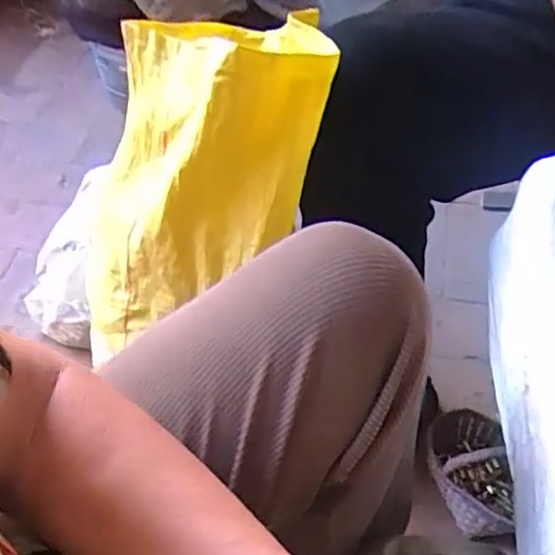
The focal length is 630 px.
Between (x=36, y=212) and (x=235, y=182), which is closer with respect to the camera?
(x=235, y=182)

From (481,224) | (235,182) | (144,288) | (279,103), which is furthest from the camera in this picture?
(481,224)

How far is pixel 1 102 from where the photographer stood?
137.5cm

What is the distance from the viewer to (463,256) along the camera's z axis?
1.059 m

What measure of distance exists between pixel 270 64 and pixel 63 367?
0.280 m

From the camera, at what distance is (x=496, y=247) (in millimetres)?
580

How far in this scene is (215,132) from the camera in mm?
542

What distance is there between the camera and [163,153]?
23.92 inches

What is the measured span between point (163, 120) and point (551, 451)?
42.9 cm

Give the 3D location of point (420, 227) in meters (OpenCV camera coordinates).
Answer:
(0.160, -0.054, 0.708)

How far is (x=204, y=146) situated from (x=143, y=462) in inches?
12.76

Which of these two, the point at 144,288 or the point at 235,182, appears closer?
the point at 235,182

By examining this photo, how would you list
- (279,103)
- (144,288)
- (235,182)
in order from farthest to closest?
(144,288), (235,182), (279,103)

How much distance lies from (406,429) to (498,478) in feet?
1.584

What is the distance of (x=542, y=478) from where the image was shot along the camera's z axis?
0.386 m

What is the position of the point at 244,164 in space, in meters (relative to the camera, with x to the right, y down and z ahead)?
(-0.025, -0.091, 0.550)

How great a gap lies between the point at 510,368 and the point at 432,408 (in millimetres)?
331

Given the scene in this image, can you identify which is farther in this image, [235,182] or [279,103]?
[235,182]

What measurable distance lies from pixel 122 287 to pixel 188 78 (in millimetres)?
229

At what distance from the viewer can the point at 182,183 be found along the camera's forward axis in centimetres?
57.6

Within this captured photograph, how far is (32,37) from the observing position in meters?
1.513

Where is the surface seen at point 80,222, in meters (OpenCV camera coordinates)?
(-0.308, -0.082, 1.057)

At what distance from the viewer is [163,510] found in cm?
28.3
